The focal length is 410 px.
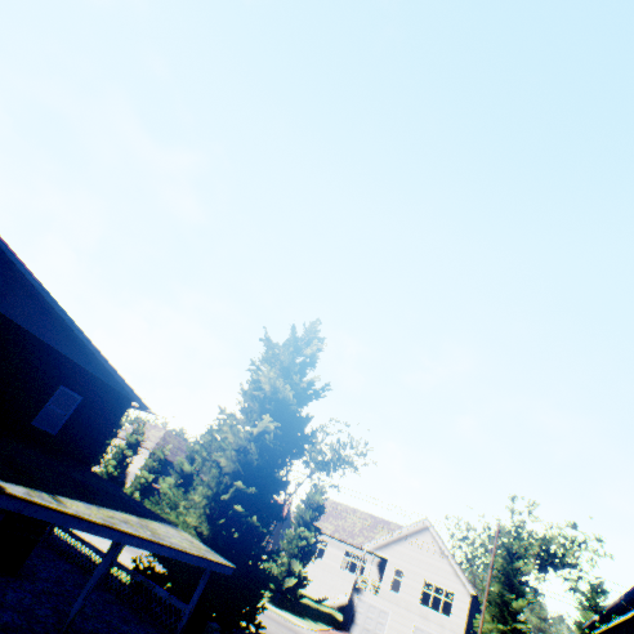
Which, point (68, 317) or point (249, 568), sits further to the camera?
point (249, 568)

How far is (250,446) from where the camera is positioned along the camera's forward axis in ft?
67.5

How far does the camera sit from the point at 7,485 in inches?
405

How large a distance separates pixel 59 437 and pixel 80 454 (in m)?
1.18

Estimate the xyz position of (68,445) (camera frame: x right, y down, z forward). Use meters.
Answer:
(-9.51, 4.98, 16.22)

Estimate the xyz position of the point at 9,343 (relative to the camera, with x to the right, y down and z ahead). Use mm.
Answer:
(-10293, 931, 14260)

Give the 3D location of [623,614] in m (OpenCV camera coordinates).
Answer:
(5.81, 5.65, 7.56)

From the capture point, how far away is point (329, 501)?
54.1m

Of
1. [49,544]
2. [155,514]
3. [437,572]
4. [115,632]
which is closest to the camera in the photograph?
[115,632]

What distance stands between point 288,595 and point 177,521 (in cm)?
2253

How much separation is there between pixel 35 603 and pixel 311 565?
127ft

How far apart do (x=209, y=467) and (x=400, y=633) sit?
2809 centimetres

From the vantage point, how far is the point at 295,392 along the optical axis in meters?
20.8

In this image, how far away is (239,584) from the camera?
1837cm

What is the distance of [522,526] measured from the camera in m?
46.5

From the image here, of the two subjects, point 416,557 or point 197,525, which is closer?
point 197,525

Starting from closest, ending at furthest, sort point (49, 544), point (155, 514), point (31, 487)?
1. point (31, 487)
2. point (155, 514)
3. point (49, 544)

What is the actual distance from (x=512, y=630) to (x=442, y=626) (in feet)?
22.6

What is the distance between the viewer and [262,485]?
19629 millimetres

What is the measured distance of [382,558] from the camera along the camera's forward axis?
4236 centimetres

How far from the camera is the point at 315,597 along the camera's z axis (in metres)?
43.9

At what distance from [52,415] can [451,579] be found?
34823 millimetres

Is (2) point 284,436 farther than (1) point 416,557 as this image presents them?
No
